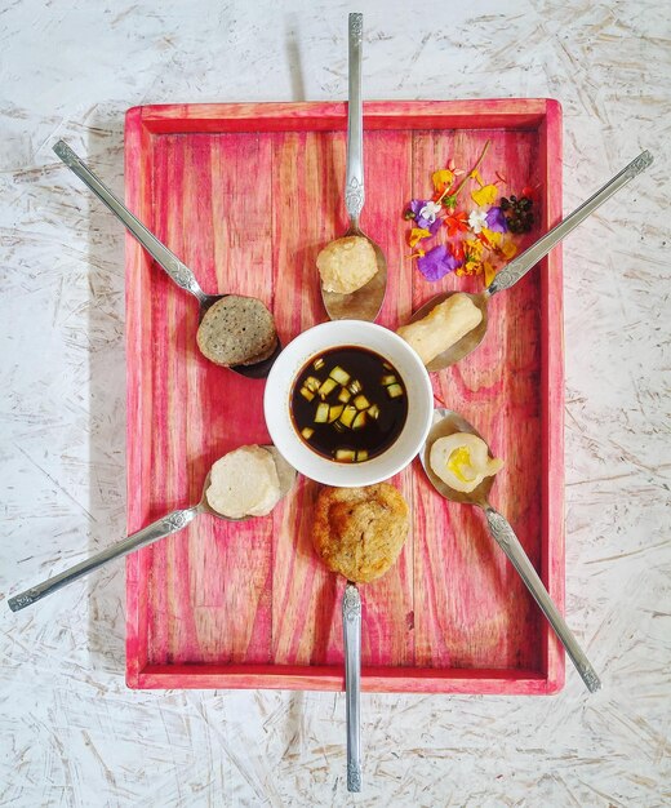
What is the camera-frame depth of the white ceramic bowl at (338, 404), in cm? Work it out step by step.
Edge pixels: (262, 404), (434, 404)
Physical size parallel to the image plane ≈ 10.5 cm
Apparent size = 434 - 262 = 172 px
Focal length ≈ 750 px
Distance = focal length · physical size / apparent size = 750 · 10.5 / 172 = 45.8 cm
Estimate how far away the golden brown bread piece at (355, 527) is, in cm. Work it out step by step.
Edge pixels: (360, 487), (360, 584)
Physical size parallel to the image plane ≈ 6.2 cm
Apparent size = 584 - 487 = 97 px
Distance = focal length · physical size / apparent size = 750 · 6.2 / 97 = 47.9 cm
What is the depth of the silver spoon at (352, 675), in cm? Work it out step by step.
Edge pixels: (351, 584), (351, 792)
Physical size parallel to the image plane ≈ 13.3 cm
Apparent size = 792 - 584 = 208 px
Distance = focal length · physical size / apparent size = 750 · 13.3 / 208 = 48.0 cm
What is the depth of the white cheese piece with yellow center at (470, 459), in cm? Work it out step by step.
Edge pixels: (439, 437), (480, 484)
Physical size parallel to the image plane ≈ 4.0 cm
Apparent size = √((480 - 439)² + (484 - 437)²) = 62 px
Distance = focal length · physical size / apparent size = 750 · 4.0 / 62 = 48.4 cm
